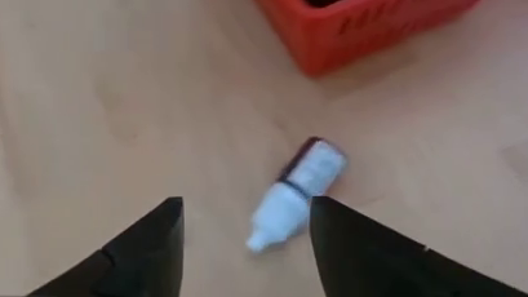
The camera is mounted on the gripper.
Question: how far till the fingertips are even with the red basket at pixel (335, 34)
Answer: 6.2 cm

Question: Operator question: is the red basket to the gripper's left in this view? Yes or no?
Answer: No

